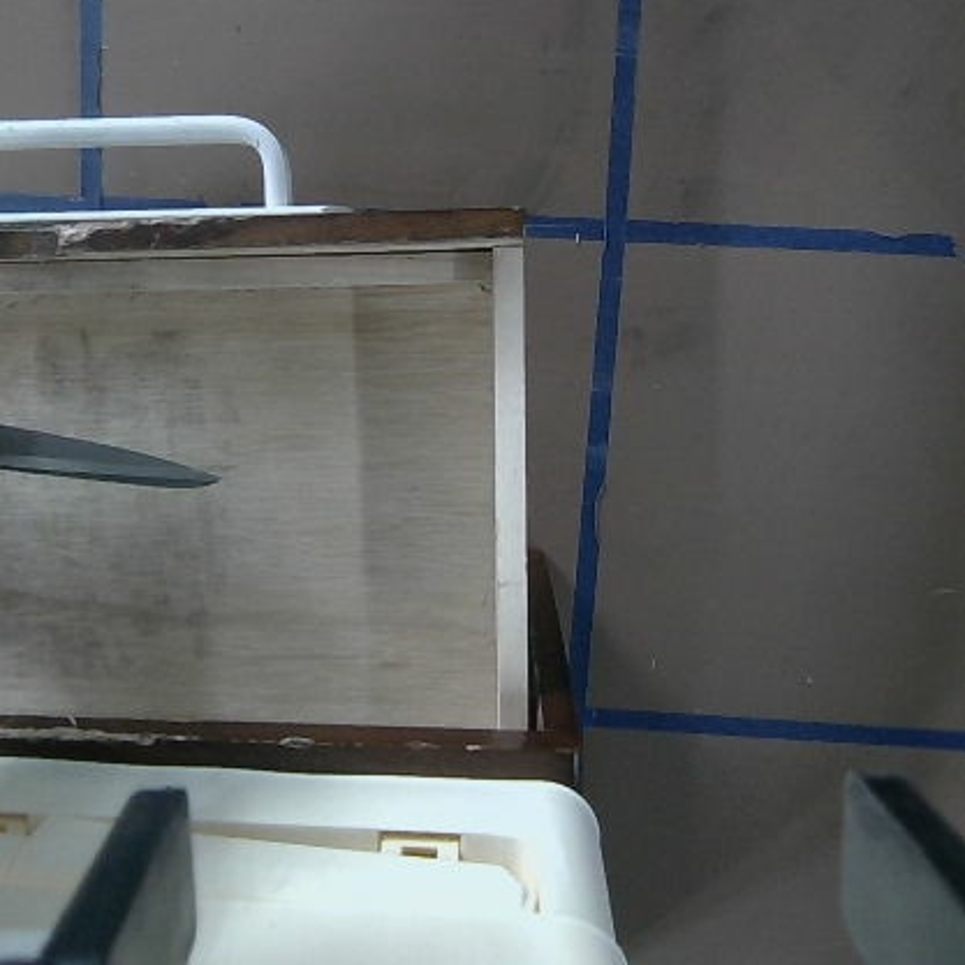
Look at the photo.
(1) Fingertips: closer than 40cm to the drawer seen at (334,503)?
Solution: yes
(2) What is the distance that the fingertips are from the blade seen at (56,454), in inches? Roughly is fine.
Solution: 8in
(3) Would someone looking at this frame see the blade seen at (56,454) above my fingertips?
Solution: yes
